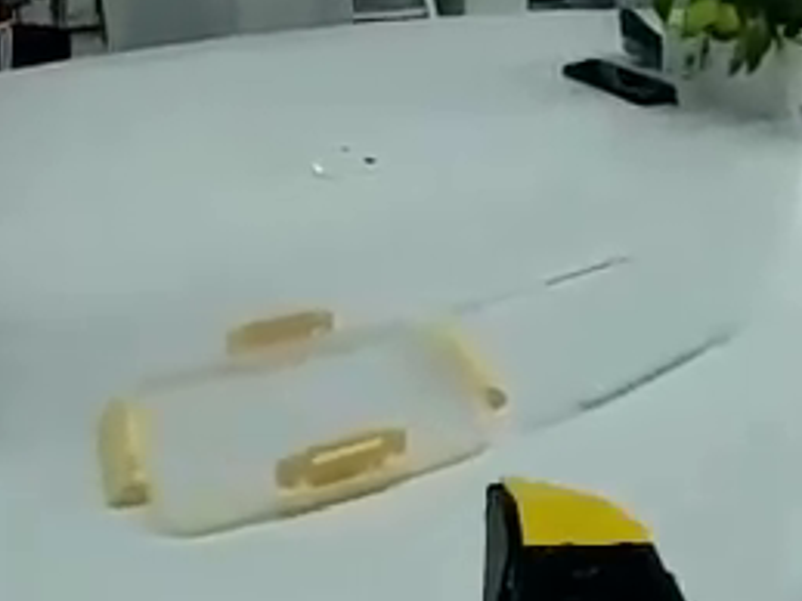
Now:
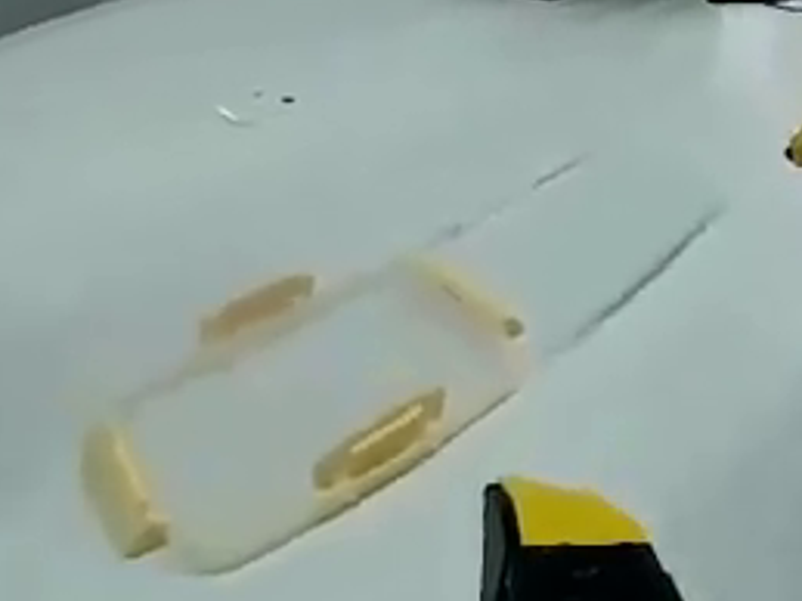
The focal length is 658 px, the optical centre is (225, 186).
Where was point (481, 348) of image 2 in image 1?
[461, 408]
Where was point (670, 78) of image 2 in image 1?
[731, 199]
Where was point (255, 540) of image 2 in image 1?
[216, 519]
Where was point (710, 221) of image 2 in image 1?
[720, 341]
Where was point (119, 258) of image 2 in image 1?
[179, 270]
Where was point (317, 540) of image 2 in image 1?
[267, 532]
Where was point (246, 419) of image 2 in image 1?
[242, 422]
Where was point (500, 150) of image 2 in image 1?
[544, 240]
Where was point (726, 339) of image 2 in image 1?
[694, 451]
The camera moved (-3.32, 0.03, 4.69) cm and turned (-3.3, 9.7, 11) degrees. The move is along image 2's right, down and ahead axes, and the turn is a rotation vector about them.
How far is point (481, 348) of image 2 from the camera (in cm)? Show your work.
Same point in image 1: (461, 408)
Lens distortion: too large to triangulate
Depth ≈ 28.1 cm
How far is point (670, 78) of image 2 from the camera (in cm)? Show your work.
Same point in image 1: (731, 199)
Lens distortion: too large to triangulate
Depth ≈ 47.9 cm
